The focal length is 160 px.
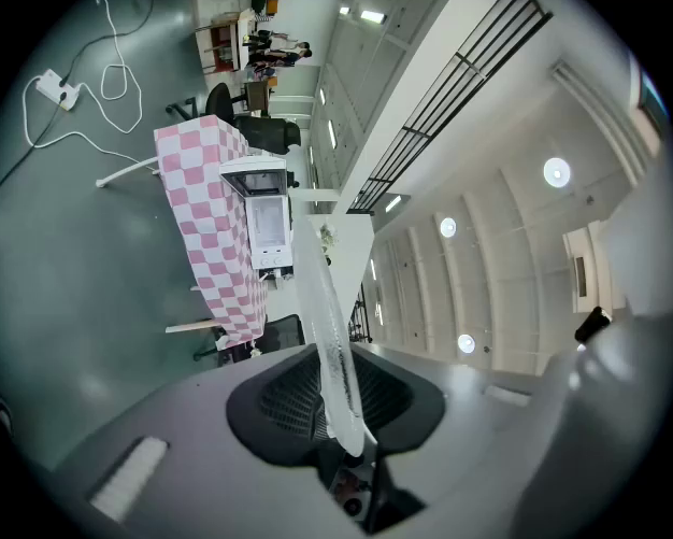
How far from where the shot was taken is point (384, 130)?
2.146 m

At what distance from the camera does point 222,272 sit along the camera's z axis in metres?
0.668

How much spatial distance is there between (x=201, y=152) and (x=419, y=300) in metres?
6.417

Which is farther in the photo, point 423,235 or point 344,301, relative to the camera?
point 423,235

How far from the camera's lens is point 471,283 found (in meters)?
3.933

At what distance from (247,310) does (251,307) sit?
2.8cm

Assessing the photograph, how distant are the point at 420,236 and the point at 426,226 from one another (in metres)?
0.409

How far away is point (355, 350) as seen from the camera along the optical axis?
3.84 inches

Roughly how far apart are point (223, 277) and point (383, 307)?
22.946 ft

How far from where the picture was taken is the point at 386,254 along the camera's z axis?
683.4cm

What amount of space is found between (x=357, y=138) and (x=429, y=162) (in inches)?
67.72

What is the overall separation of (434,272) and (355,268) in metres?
2.924

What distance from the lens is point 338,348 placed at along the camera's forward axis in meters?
0.102

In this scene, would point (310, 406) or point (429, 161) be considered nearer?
point (310, 406)

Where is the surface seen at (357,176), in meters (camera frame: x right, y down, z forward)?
(0.460, -2.012, 3.242)

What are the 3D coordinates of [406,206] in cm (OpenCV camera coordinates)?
(218.9, -196.9, 464.2)

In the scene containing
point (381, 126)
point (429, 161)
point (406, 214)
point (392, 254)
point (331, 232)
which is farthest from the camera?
point (392, 254)

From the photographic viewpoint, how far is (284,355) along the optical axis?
3.58 inches

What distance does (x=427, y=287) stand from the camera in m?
5.394

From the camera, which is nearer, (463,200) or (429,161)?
(429,161)

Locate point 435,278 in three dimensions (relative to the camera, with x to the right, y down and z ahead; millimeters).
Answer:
(3381, 297, 5052)

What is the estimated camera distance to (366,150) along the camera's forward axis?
255.1cm

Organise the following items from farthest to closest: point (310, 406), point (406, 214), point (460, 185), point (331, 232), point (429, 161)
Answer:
point (406, 214) > point (460, 185) > point (429, 161) > point (331, 232) > point (310, 406)
